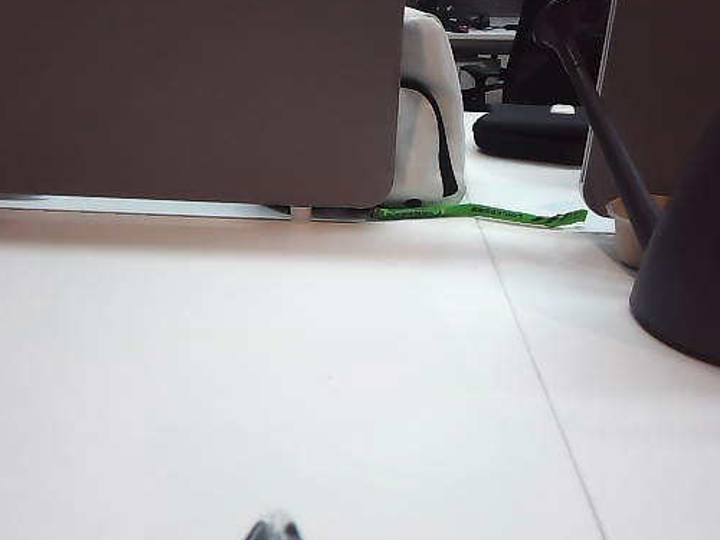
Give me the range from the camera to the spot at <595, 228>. 74.9 centimetres
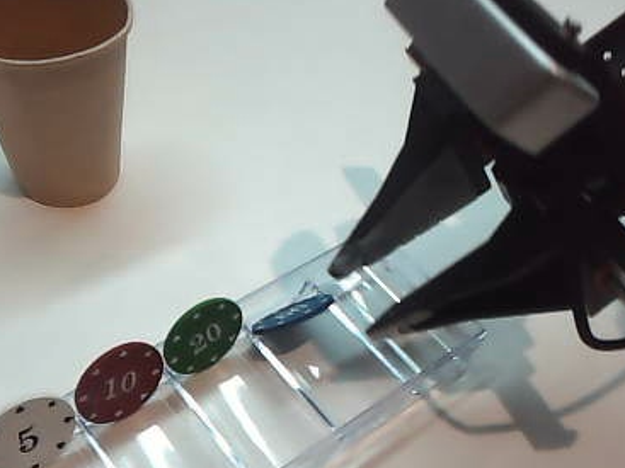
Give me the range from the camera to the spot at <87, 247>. 37.0 centimetres
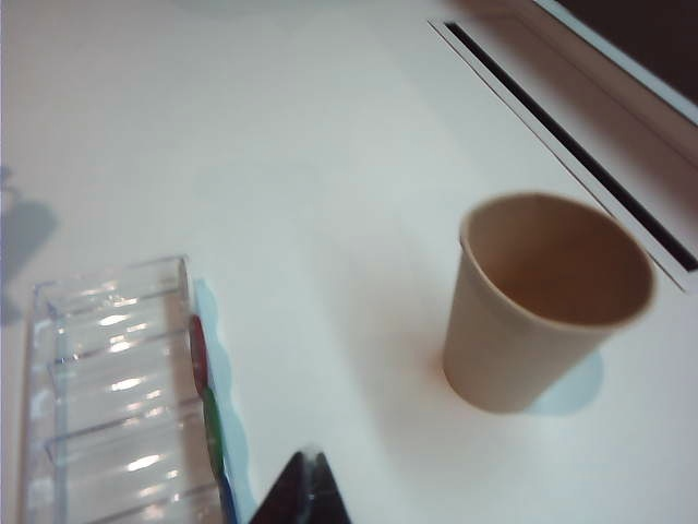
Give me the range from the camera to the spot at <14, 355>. 24.9 centimetres
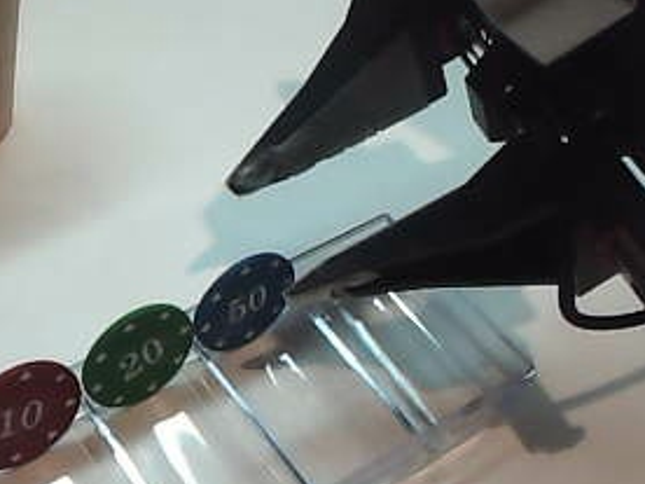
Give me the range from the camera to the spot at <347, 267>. 30.0 centimetres
